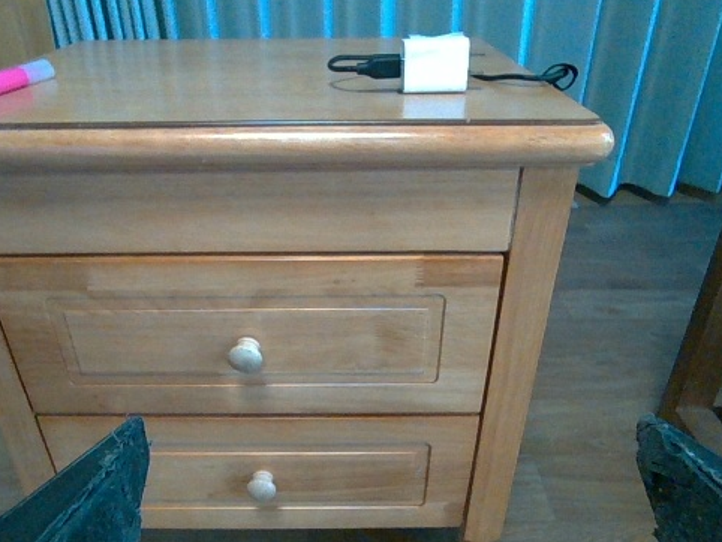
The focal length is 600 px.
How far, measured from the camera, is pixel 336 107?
403 millimetres

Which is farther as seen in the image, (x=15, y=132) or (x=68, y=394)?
(x=68, y=394)

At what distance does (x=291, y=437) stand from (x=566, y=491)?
1.374ft

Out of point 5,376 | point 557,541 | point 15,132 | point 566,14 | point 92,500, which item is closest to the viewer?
point 92,500

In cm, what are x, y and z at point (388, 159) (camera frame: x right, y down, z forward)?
(1.6, -6.8, 36.8)

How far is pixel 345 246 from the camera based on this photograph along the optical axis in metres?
0.41

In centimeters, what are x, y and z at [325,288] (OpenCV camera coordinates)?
(-2.5, 1.2, 42.2)

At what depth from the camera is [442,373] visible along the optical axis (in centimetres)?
46.2

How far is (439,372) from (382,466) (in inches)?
4.52

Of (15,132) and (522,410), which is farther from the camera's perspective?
(522,410)

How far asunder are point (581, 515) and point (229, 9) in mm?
1273

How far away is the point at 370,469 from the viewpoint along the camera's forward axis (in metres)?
0.52

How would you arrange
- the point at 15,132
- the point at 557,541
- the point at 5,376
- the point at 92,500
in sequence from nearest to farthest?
the point at 92,500 < the point at 15,132 < the point at 5,376 < the point at 557,541

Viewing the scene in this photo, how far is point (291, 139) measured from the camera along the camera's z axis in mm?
361

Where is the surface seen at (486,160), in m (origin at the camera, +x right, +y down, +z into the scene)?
(0.076, -0.067, 0.372)

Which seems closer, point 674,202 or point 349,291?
point 349,291

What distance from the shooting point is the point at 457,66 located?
44.1 centimetres

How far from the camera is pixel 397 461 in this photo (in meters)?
0.51

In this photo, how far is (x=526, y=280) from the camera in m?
0.42

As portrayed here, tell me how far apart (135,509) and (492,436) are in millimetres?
445

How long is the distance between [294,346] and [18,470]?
0.935 ft

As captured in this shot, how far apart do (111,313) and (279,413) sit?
0.15 m

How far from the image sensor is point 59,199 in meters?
0.38
